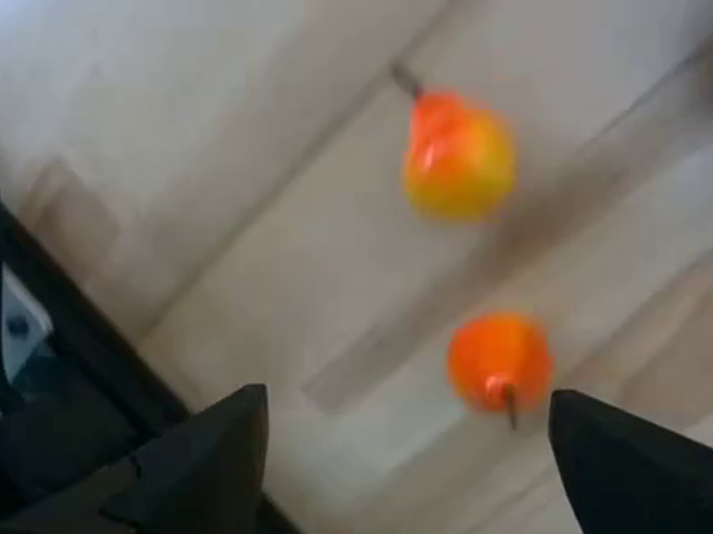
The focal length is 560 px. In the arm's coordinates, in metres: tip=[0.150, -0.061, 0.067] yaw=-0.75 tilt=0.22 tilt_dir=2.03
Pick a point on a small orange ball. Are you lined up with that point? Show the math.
Small orange ball: pixel (499, 363)
Going straight down, the gripper lands at: (439, 310)
Gap right in the image ≈ 0.019 m
Gap up in the image ≈ -0.007 m
Image right, in the arm's axes = (cos(yaw), sin(yaw)) = (cos(-0.75), sin(-0.75)) = (0.732, -0.682)
Image up, in the arm's axes = (-sin(yaw), cos(yaw)) = (0.682, 0.732)
Move = gap right × image right + gap up × image up = 0.019 × (0.732, -0.682) + (-0.007) × (0.682, 0.732) = (0.009, -0.018) m
New position = tip + move = (0.150, -0.061) + (0.009, -0.018) = (0.159, -0.079) m
Distance to move = √(0.009² + (-0.018)²) = 0.02012 m
Lined up (within 0.02 m)? 0.02012 ≥ 0.02, so no
